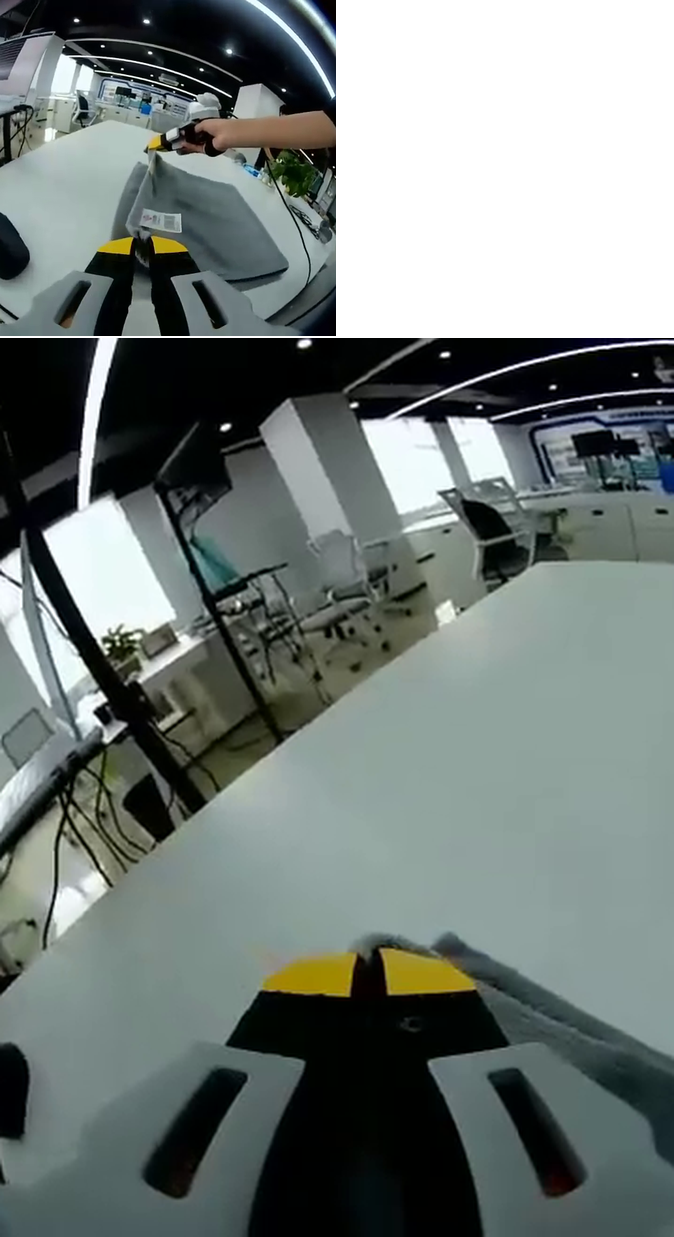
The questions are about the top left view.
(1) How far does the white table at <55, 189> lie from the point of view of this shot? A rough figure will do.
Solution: 20 cm
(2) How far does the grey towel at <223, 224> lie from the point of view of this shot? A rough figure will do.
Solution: 29 cm
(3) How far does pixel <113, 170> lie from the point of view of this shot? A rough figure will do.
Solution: 35 cm
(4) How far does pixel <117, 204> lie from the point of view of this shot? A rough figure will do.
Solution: 24 cm
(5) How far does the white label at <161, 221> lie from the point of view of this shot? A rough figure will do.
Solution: 24 cm
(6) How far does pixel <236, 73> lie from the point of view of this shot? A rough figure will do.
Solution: 322 cm
